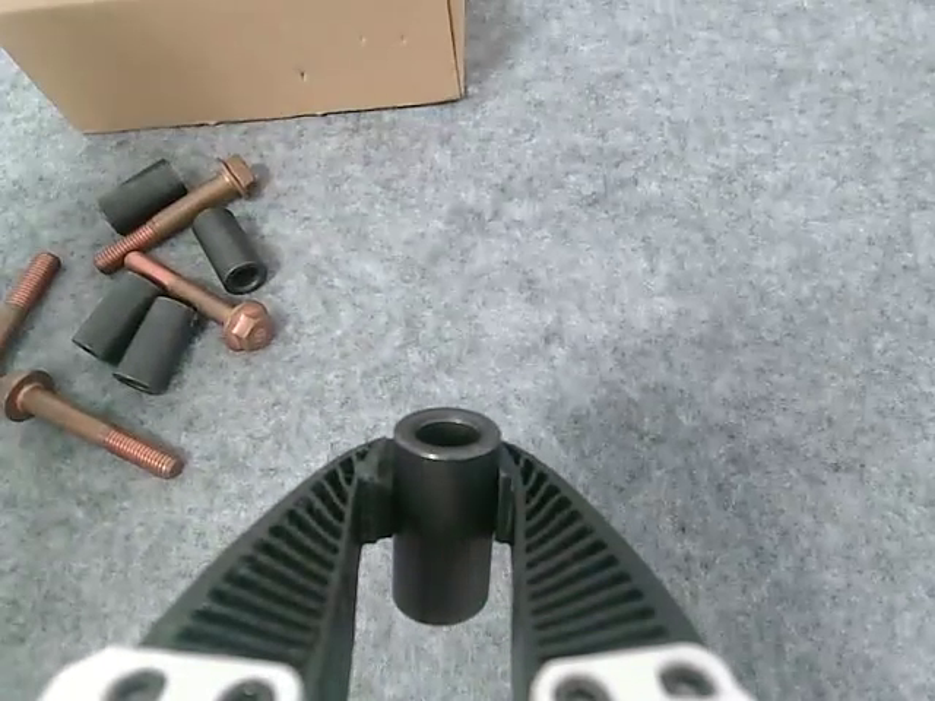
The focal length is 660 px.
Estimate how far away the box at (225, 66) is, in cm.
27.7
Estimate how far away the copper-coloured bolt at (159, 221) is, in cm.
27.2
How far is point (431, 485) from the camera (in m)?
0.117
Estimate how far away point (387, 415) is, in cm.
24.4
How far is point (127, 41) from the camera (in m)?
0.257
